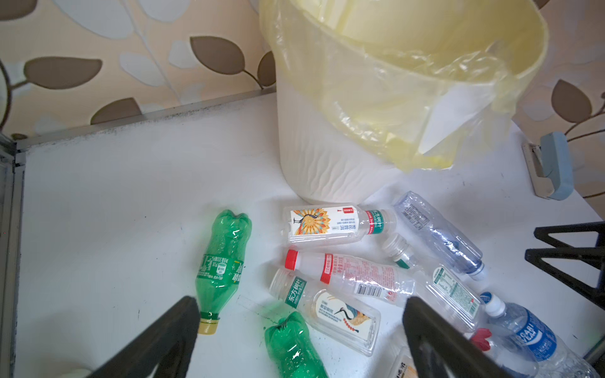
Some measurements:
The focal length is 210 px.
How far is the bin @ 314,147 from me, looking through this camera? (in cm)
It's 25.7 cm away.
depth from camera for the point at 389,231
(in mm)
Depth: 382 mm.
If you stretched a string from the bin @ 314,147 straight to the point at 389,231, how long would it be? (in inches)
My estimate is 8.9 in.
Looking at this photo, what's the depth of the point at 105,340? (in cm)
Estimated at 29.6 cm.
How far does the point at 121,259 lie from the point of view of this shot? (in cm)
That's 33.7 cm.
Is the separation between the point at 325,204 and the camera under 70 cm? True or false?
true
